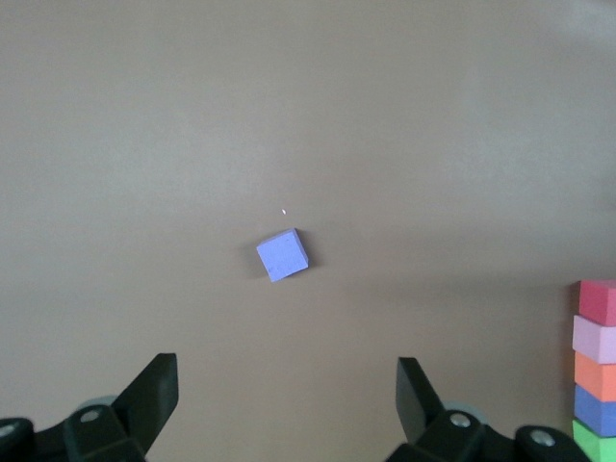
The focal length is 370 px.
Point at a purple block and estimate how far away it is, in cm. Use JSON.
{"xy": [593, 339], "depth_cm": 58.7}
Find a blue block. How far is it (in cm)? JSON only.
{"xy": [283, 255], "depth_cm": 56.5}
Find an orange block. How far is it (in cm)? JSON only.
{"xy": [595, 377], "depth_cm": 59.2}
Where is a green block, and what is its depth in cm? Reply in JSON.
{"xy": [584, 437], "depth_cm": 62.7}
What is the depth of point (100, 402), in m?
0.115
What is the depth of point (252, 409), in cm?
65.5
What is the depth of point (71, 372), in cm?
65.0
